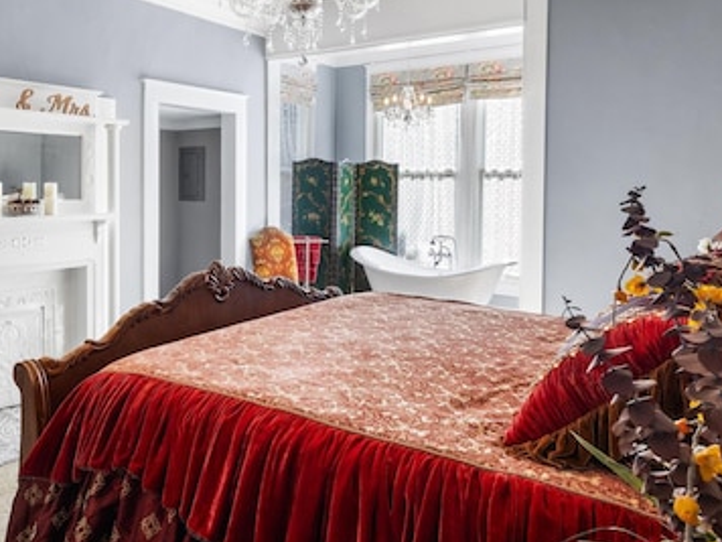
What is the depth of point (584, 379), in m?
1.434
